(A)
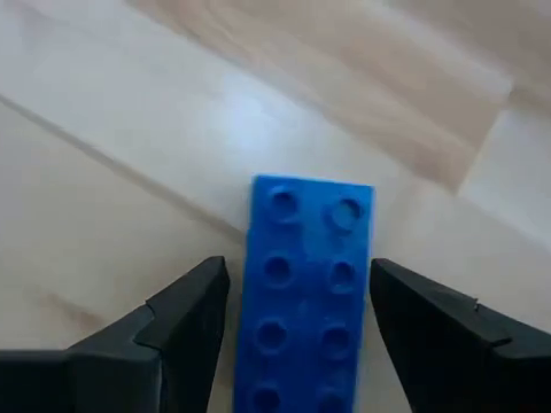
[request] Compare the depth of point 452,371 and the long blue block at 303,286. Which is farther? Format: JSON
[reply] {"value": "long blue block at 303,286"}
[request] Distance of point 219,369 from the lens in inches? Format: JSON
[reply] {"value_in": 4.5}
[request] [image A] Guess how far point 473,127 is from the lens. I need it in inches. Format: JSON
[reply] {"value_in": 4.9}
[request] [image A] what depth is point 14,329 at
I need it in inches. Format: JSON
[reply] {"value_in": 4.3}
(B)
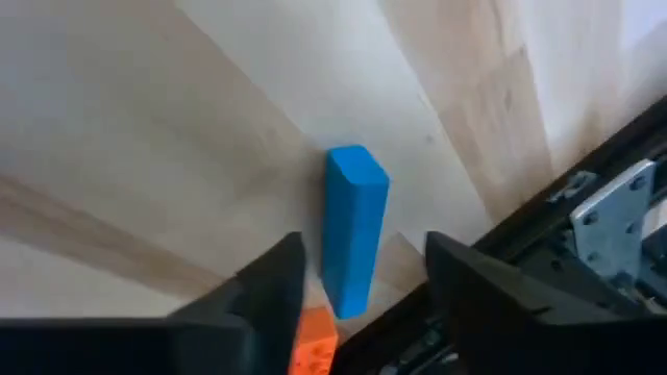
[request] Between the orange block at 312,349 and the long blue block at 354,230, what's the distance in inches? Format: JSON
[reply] {"value_in": 3.4}
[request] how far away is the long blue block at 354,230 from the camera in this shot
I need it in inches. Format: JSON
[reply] {"value_in": 4.6}
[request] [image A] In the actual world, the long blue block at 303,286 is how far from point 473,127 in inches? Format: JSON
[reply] {"value_in": 3.1}
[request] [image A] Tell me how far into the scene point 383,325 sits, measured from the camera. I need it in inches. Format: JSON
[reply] {"value_in": 3.8}
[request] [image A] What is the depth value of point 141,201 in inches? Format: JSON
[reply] {"value_in": 4.5}
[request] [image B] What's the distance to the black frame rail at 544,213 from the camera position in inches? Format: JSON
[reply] {"value_in": 7.6}
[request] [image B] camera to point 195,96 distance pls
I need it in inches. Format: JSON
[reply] {"value_in": 4.0}
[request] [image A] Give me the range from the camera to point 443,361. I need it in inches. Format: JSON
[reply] {"value_in": 2.8}
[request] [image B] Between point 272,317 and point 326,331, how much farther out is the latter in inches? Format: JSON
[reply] {"value_in": 4.1}
